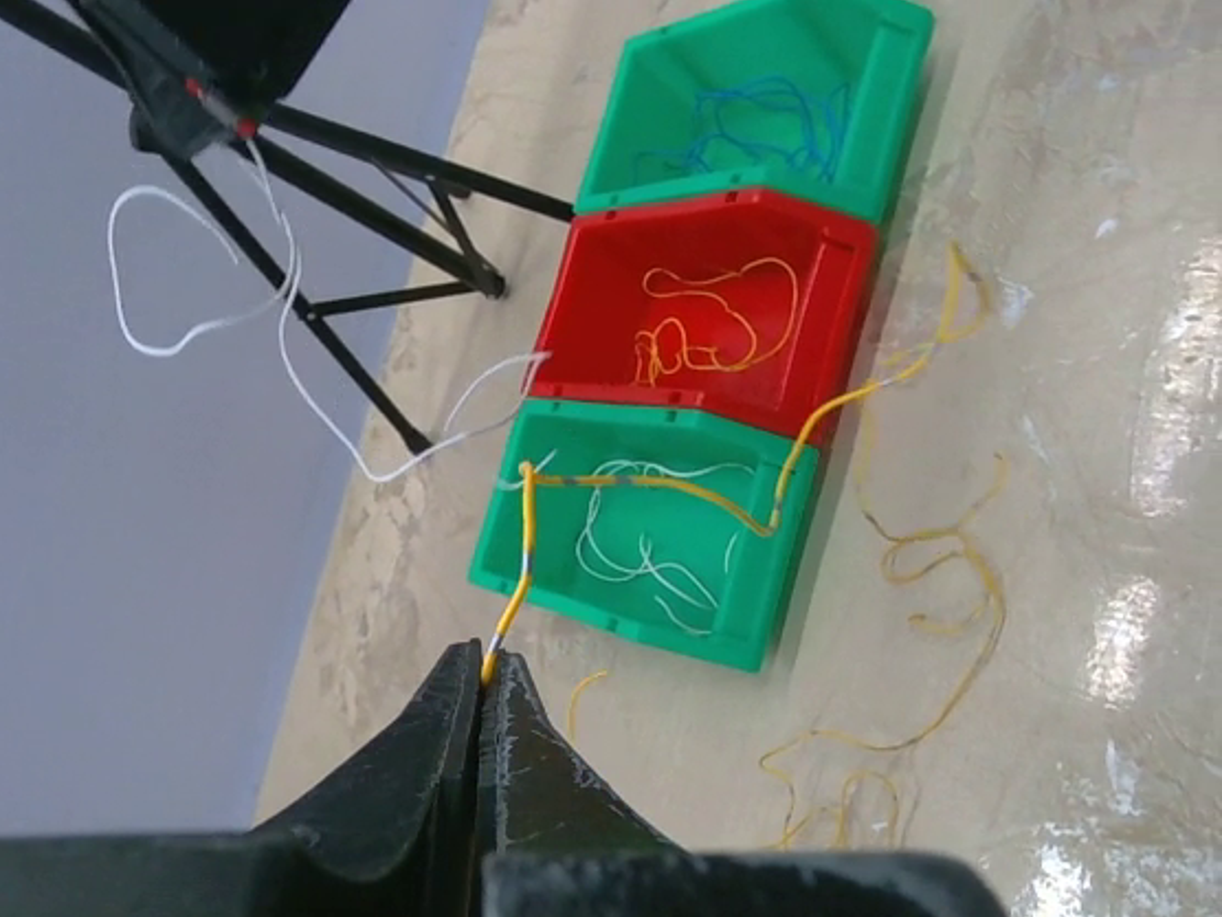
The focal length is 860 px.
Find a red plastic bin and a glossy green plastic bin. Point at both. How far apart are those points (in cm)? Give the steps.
Red plastic bin: pixel (702, 238), depth ~ 49.5 cm
Glossy green plastic bin: pixel (853, 47), depth ~ 47.3 cm
Offset in the image plane ~ 12.9 cm
Depth offset = 49.5 - 47.3 = 2.2 cm
Distance = sqrt(offset in the image plane**2 + depth offset**2) = sqrt(12.9**2 + 2.2**2) = 13.1 cm
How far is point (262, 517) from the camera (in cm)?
80.5
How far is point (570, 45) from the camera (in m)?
0.723
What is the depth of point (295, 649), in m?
0.825
